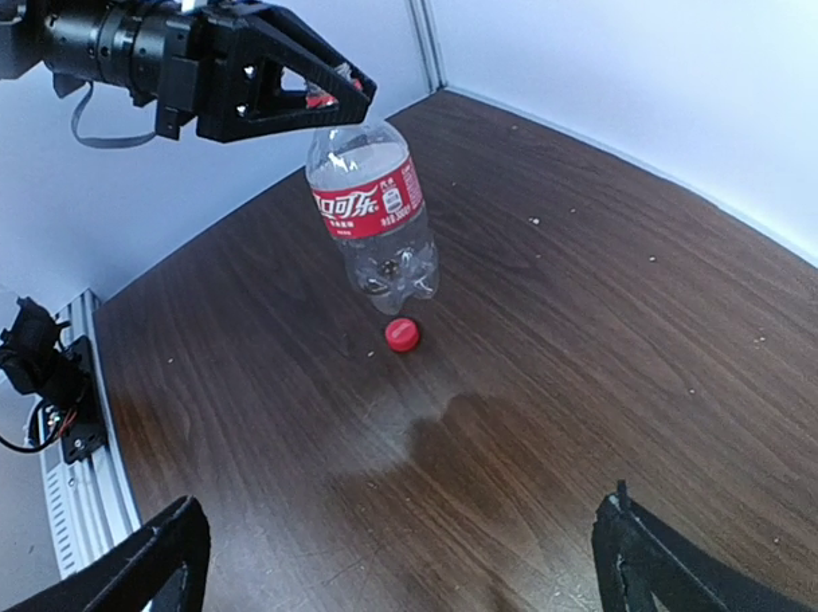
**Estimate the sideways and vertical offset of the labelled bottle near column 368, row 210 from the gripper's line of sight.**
Needs 1.7 cm to the left and 2.5 cm up to point at the labelled bottle near column 368, row 210.

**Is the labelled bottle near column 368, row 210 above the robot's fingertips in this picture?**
Yes.

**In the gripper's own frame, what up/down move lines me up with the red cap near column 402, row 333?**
The up/down offset of the red cap near column 402, row 333 from the tool axis, in the gripper frame, is 12.2 cm down.

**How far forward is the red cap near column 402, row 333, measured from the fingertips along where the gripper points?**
30.7 cm ahead.

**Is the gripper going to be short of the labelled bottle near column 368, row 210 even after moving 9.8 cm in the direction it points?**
Yes

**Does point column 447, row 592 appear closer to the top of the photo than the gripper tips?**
No.

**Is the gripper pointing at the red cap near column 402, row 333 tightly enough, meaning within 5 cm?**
No

